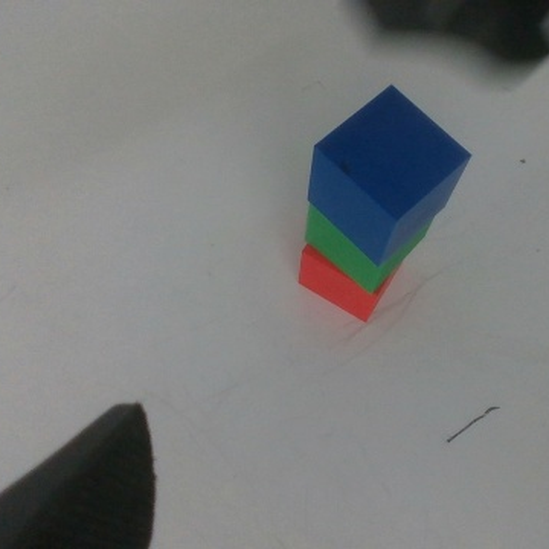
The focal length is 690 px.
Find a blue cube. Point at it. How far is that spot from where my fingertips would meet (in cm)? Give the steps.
Where the fingertips would meet: at (365, 454), depth ≈ 11.9 cm
Blue cube: at (389, 160), depth ≈ 30.0 cm
Forward = object depth - fingertip depth = 30.0 - 11.9 = 18.1 cm
Right of the fingertips ≈ 1.6 cm
Down from the fingertips ≈ -8.1 cm
Distance = sqrt(forward^2 + right^2 + down^2) = sqrt(18.1^2 + 1.6^2 + (-8.1)^2) = 19.9 cm
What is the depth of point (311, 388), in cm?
41.6
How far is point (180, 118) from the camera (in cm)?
49.9
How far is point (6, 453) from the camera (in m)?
0.384
